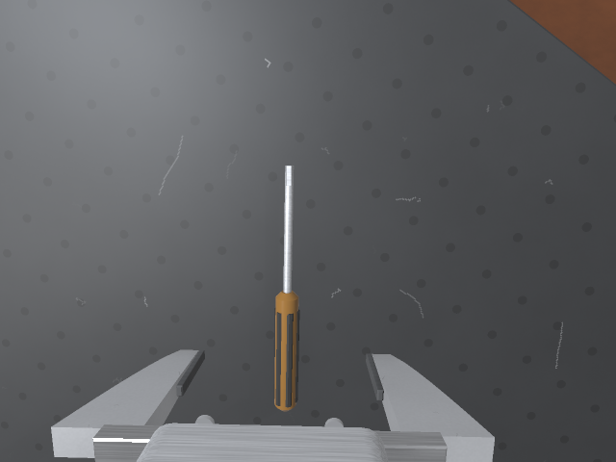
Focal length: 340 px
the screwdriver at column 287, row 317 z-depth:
17.9 centimeters
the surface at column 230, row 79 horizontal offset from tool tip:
3.0 centimeters to the left
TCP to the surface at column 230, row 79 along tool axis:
4.7 centimeters
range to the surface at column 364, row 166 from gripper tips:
10.0 centimeters
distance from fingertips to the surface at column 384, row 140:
11.4 centimeters
